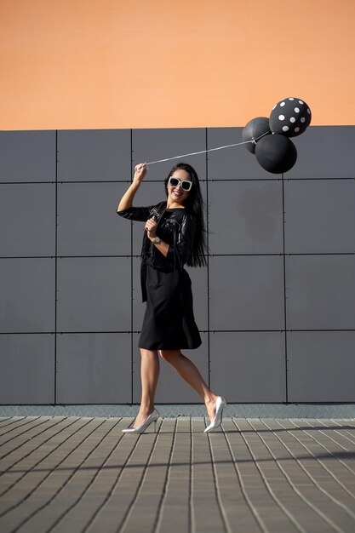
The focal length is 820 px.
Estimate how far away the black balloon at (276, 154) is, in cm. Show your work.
Edges: (254, 154), (297, 154)
Physical span ~ 29.6 cm
Apparent span = 297 - 254 = 43 px
Depth = focal length * physical span / apparent span = 820 * 29.6 / 43 = 564.5 cm
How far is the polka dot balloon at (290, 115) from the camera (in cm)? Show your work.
Edges: (268, 117), (311, 117)
Physical span ~ 30.1 cm
Apparent span = 311 - 268 = 43 px
Depth = focal length * physical span / apparent span = 820 * 30.1 / 43 = 574.0 cm
